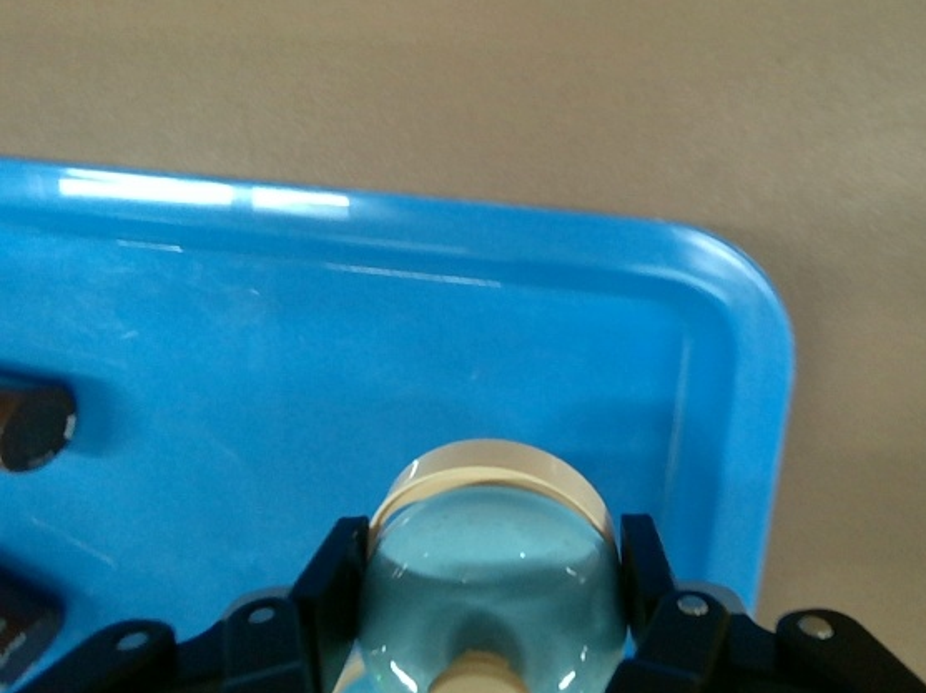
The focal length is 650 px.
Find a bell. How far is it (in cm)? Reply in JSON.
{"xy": [491, 574], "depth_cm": 11.8}
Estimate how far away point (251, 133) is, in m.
0.205
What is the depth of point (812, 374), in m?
0.194
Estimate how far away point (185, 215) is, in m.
0.175
